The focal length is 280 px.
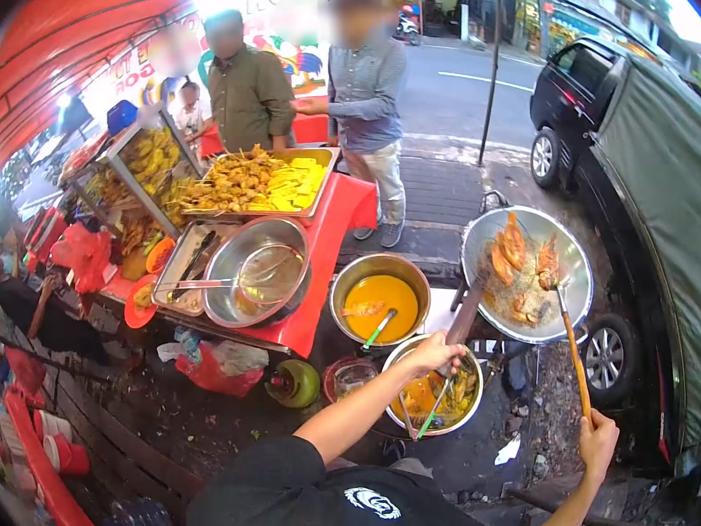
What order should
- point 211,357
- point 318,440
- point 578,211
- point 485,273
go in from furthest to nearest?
point 578,211 → point 211,357 → point 485,273 → point 318,440

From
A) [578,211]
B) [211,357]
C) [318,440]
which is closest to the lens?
[318,440]

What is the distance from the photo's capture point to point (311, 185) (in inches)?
35.03

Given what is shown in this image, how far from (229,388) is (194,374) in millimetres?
175

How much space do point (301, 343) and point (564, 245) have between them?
3.302ft

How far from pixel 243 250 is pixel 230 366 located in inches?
20.13

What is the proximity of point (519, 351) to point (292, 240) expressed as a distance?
1.345 metres

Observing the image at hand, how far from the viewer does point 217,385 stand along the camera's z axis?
1.026 meters

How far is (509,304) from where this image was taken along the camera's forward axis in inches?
31.93

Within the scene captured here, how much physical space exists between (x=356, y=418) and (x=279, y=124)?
1266 millimetres

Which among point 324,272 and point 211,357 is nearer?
point 324,272

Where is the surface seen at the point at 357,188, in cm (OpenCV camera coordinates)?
(2.4, -27.3, 99.5)

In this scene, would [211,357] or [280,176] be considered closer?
[280,176]

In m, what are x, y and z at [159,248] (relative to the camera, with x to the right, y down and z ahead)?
(-0.731, -0.061, 0.878)

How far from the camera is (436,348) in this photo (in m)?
0.474

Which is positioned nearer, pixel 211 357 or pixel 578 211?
pixel 211 357

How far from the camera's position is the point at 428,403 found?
83.4 cm

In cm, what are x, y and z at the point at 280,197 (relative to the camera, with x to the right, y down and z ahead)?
(-21.8, -20.4, 83.0)

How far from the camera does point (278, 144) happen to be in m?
1.248

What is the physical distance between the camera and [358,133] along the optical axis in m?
1.246

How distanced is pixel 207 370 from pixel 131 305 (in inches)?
16.30

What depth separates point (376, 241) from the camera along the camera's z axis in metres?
1.909

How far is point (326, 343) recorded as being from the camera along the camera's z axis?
4.900ft
